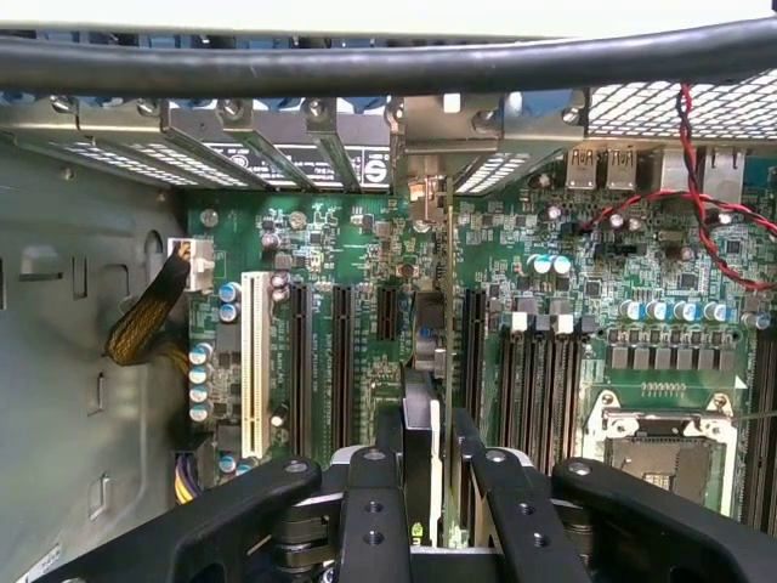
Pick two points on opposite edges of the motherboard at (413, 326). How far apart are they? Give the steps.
Real span ≈ 27.4 cm
Opposite edges: (189, 314), (755, 345)
Apparent span = √((755 − 189)² + (345 − 314)²) = 567 px
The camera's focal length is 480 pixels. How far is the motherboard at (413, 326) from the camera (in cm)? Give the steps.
Distance from the camera = focal length × real span ÷ apparent span = 480 × 27.4 ÷ 567 = 23.2 cm
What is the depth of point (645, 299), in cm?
22.8
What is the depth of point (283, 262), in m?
0.23
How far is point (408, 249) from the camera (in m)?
0.23
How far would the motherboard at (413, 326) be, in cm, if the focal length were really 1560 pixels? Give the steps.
Distance from the camera = focal length × real span ÷ apparent span = 1560 × 27.4 ÷ 567 = 75.4 cm
